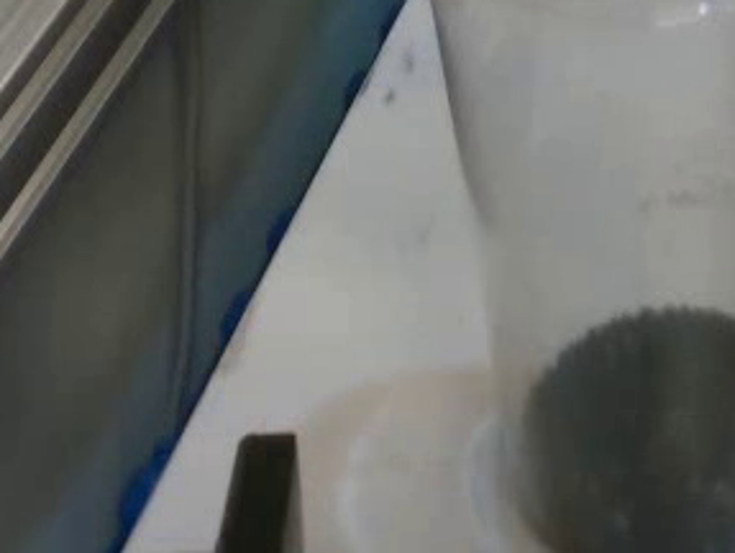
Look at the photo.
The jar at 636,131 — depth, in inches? Around 9.5 inches.
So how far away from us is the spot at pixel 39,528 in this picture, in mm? 713 millimetres, roughly.
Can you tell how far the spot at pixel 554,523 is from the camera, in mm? The camera is 342 millimetres from the spot at pixel 554,523.
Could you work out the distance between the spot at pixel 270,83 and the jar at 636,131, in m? Somewhere around 0.647 metres.
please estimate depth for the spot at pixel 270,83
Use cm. It's 87.4 centimetres away.
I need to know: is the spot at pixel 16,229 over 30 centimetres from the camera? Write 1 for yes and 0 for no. 1
